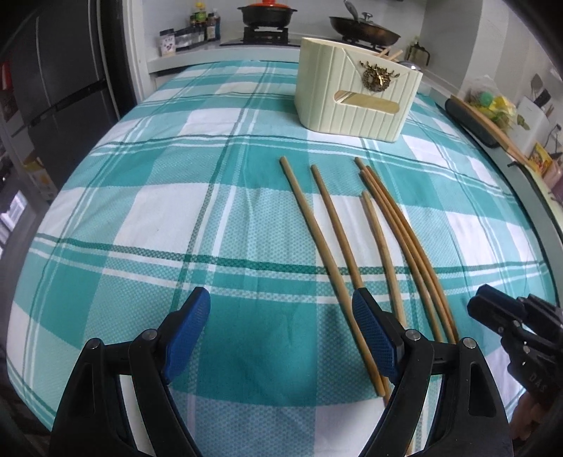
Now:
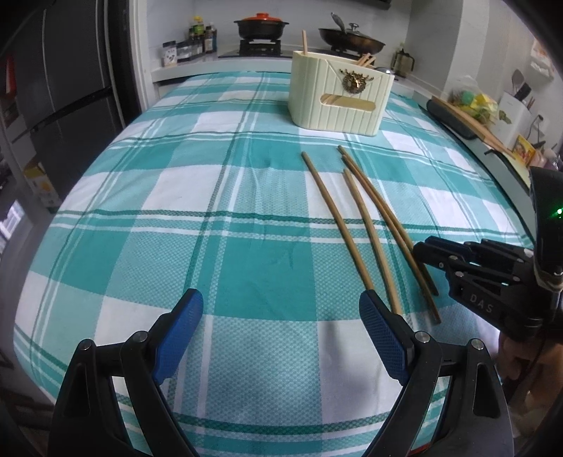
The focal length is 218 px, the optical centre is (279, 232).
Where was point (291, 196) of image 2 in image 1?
[295, 233]
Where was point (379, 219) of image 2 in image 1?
[402, 264]
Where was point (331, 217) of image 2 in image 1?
[344, 264]
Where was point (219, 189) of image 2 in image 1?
[203, 220]
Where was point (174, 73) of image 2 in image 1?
[172, 63]
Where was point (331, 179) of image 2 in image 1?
[346, 206]
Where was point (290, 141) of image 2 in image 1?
[296, 149]
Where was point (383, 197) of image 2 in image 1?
[409, 230]
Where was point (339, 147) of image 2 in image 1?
[356, 158]
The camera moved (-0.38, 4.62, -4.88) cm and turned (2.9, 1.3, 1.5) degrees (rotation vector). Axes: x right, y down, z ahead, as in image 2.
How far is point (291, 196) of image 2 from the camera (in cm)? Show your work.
Same point in image 1: (295, 233)
Lens distortion: small
Corrected for the turn = (295, 233) rotated by (-2.9, -1.3, -1.5) degrees = (290, 244)
Parallax in y = 244 - 196 = 48 px
Pixels from centre = 244 - 232 = 12 px
Depth = (focal length * move down - pixels from centre * move ahead) / parallax = (218 * 4.62 - 12 * (-4.88)) / 48 = (1007.16 - (-58.56)) / 48 = 1065.72 / 48 = 22.2 cm
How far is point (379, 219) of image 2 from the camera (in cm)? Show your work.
Same point in image 1: (402, 264)
Lens distortion: too large to triangulate
Depth: about 20.8 cm
